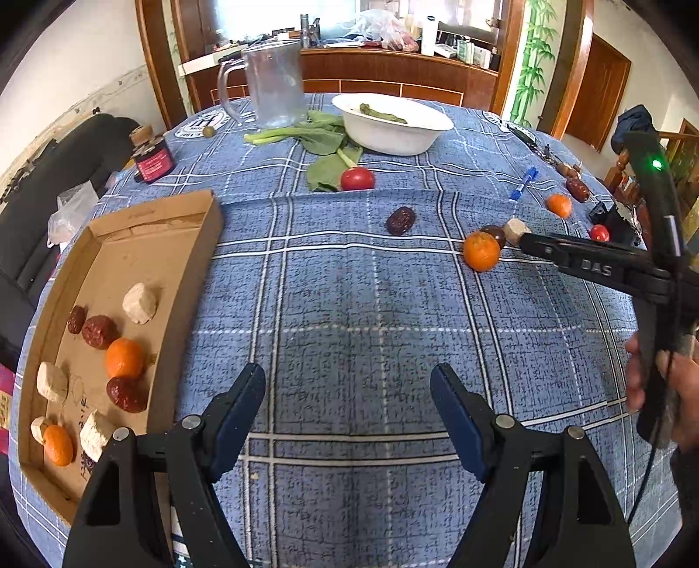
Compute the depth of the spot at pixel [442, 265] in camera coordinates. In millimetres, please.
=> 204 mm
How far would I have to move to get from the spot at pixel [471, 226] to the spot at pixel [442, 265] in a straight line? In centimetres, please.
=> 6.6 cm
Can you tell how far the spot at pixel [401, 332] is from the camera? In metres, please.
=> 0.173 m
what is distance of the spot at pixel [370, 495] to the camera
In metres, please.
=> 0.119 m
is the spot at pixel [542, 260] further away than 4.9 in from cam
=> Yes
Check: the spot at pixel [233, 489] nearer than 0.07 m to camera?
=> No
